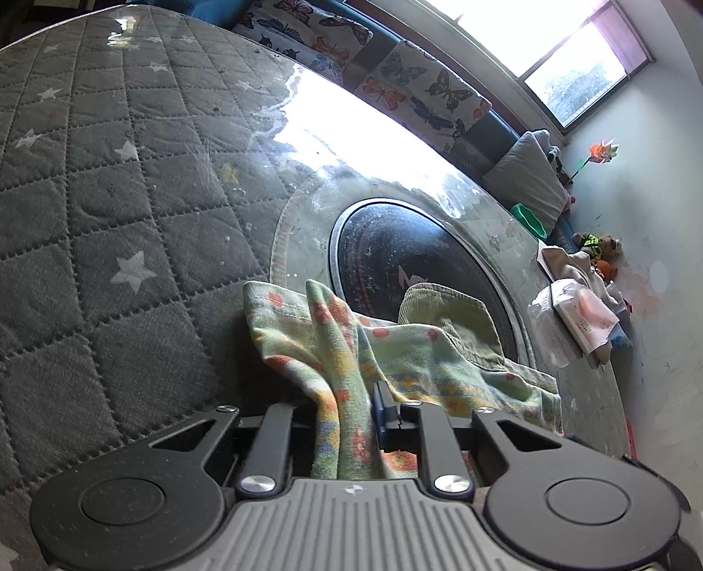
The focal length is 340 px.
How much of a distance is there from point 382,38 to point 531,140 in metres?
1.076

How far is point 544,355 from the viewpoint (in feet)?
1.193

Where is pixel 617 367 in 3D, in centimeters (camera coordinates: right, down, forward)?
(149.5, 43.0, 139.0)

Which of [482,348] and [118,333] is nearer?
[118,333]

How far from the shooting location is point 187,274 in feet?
0.538

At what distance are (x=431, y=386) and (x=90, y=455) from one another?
185 millimetres

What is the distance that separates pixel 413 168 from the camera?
42.1cm

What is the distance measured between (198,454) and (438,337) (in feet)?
0.539

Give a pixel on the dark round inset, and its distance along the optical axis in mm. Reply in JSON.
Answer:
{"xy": [399, 248], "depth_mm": 298}

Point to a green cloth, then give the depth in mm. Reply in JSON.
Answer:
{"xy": [336, 351], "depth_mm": 141}

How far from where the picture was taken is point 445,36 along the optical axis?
73.16 inches

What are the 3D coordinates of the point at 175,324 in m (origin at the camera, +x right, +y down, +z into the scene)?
(-0.086, 0.018, 0.146)

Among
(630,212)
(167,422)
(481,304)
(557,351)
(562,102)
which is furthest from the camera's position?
(562,102)

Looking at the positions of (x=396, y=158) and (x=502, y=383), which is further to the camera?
(x=396, y=158)

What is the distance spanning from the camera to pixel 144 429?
0.112 meters

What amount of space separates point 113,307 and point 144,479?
0.364 feet

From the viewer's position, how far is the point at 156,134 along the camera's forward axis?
0.664 ft

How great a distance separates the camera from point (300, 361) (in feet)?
0.460

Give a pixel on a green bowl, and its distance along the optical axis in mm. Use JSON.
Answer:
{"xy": [529, 217], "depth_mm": 1733}

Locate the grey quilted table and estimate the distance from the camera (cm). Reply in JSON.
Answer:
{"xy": [85, 181], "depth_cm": 14.9}

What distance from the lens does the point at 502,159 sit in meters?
1.776

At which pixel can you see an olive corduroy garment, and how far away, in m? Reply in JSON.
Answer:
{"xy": [448, 316], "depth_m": 0.256}
